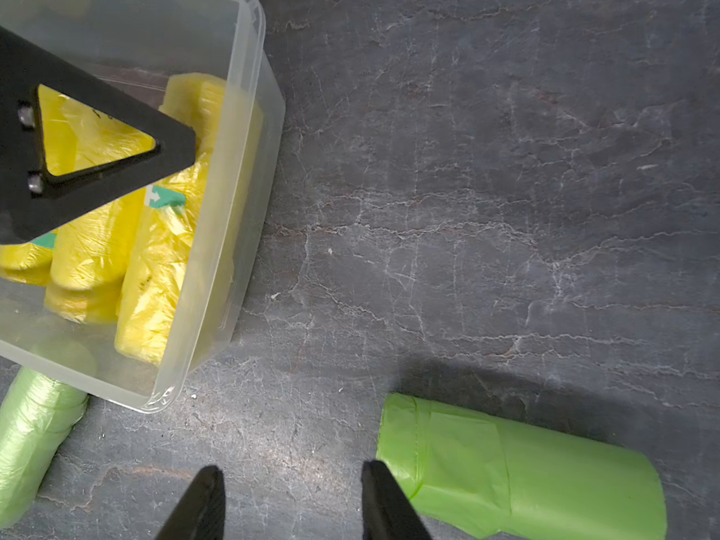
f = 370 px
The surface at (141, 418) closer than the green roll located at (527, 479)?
no
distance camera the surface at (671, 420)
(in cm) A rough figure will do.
23 centimetres
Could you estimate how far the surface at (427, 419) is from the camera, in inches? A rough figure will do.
8 inches
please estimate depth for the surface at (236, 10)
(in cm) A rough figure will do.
17 centimetres
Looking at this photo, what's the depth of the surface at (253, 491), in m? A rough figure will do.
0.25 metres
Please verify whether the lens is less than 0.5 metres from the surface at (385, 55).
yes
